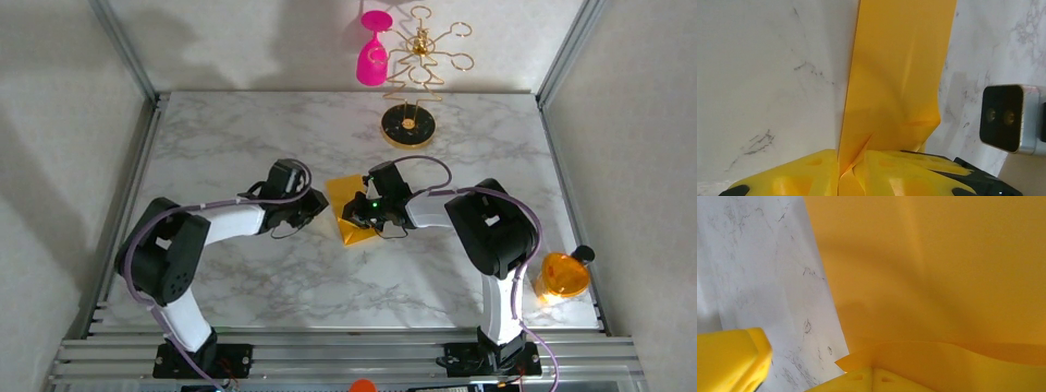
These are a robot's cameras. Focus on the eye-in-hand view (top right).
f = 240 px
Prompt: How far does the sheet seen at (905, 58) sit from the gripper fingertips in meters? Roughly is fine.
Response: 0.08

